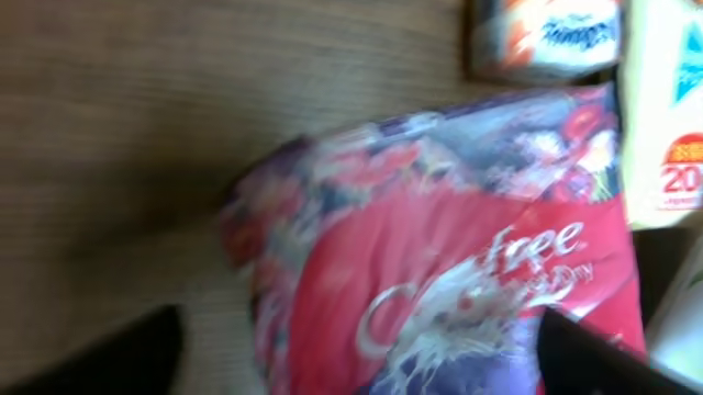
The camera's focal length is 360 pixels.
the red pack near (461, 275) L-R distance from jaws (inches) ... right by 1.2
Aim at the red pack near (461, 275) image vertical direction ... up
